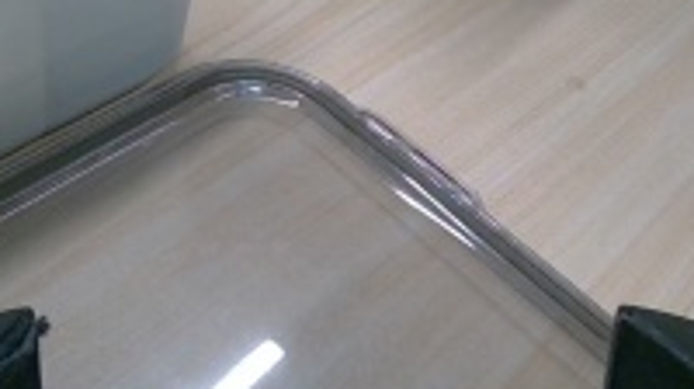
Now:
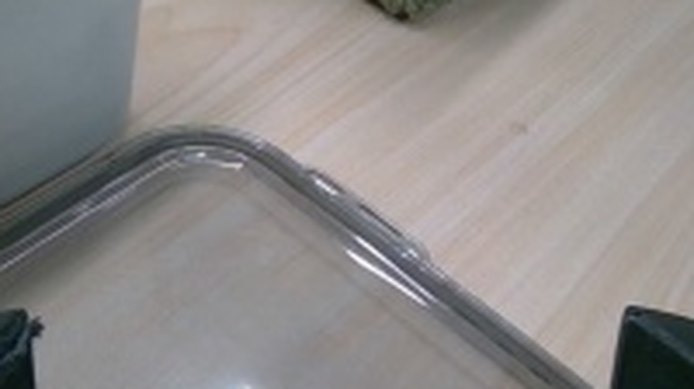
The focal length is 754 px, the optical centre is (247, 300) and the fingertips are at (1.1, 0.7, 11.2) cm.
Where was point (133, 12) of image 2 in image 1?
out of view
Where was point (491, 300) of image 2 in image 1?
[544, 252]
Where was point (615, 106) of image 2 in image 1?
[676, 67]
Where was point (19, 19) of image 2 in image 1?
out of view
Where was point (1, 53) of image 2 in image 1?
out of view
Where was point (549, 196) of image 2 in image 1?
[607, 152]
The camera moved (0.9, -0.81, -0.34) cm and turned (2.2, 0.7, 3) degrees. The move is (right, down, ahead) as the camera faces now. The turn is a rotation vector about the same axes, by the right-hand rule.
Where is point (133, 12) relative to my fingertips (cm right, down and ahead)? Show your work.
Same point in image 1: out of view, so can't triangulate
Depth ~ 17.0 cm
Right of the camera = (x - centre x) * depth / focal length = (133 - 247) * 17.0 / 754 = -2.6 cm
Down from the camera = (y - centre y) * depth / focal length = (12 - 300) * 17.0 / 754 = -6.5 cm
Offset = (right, down, depth) - fingertips = (-2.6, -6.5, 17.0) - (1.1, 0.7, 11.2) = (-3.7, -7.2, 5.8) cm
If I closed now, would that point be between the fingertips? no
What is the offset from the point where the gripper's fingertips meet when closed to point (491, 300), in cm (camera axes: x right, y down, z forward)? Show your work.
Same point in image 1: (544, 252)
Lens distortion: small
Without the rotation = (544, 252) rotated by (-2.2, -0.7, -3) degrees = (531, 266)
Disparity in x = 531 - 491 = 40 px
Pixels from centre = 531 - 247 = 284 px
Depth = (focal length * move right - pixels from centre * move ahead) / disparity = (754 * 0.9 - 284 * (-0.34)) / 40 = (678.6 - (-96.56)) / 40 = 775.16 / 40 = 19.4 cm
Right of the camera = (x - centre x) * depth / focal length = (491 - 247) * 19.4 / 754 = 6.3 cm
Down from the camera = (y - centre y) * depth / focal length = (300 - 300) * 19.4 / 754 = 0.0 cm
Offset = (right, down, depth) - fingertips = (6.3, 0.0, 19.4) - (1.1, 0.7, 11.2) = (5.2, -0.7, 8.2) cm
If I closed now, would that point be between the fingertips? no
